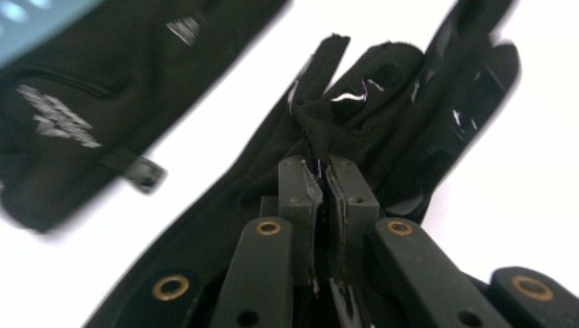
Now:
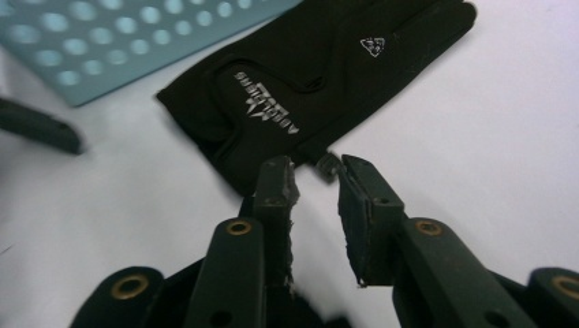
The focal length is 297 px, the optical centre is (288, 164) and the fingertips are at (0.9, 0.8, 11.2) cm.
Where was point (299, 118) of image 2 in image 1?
[100, 127]
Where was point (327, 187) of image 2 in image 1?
[146, 197]
